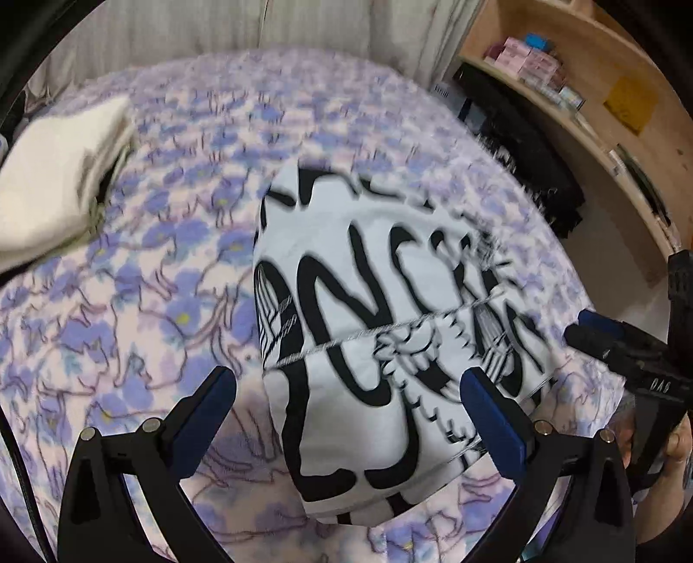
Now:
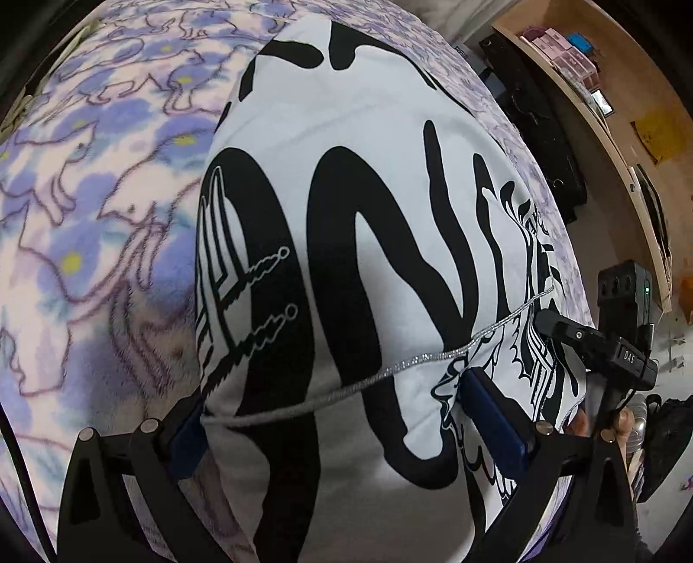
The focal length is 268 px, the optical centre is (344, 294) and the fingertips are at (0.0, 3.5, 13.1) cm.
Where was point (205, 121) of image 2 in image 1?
[244, 233]
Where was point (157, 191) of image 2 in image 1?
[226, 278]
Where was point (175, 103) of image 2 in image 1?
[222, 221]
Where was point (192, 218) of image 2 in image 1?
[249, 292]
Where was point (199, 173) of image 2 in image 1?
[248, 267]
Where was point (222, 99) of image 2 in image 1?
[251, 217]
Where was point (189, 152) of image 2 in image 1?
[239, 254]
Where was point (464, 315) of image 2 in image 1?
[376, 314]
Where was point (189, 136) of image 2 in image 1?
[237, 244]
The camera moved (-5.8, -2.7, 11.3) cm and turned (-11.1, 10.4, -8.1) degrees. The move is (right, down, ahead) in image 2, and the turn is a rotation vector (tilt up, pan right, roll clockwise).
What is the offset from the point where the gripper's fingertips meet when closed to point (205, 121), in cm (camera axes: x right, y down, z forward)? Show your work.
Same point in image 1: (244, 233)
Lens distortion: too large to triangulate
Depth ~ 13.3 cm
Right of the camera ~ -9.3 cm
Down from the camera ~ -11.6 cm
From the fingertips = (right, down, depth) - fingertips = (-9.3, -11.6, 13.3) - (0.0, 3.5, 13.1) = (-9.3, -15.1, 0.2) cm
Between the fingers? no
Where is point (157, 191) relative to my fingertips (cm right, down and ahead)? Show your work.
Same point in image 1: (226, 278)
Lens distortion: too large to triangulate
Depth ~ 11.1 cm
Right of the camera ~ -10.2 cm
Down from the camera ~ -5.6 cm
From the fingertips = (right, down, depth) - fingertips = (-10.2, -5.6, 11.1) - (0.0, 3.5, 13.1) = (-10.2, -9.1, -2.0) cm
Between the fingers? no
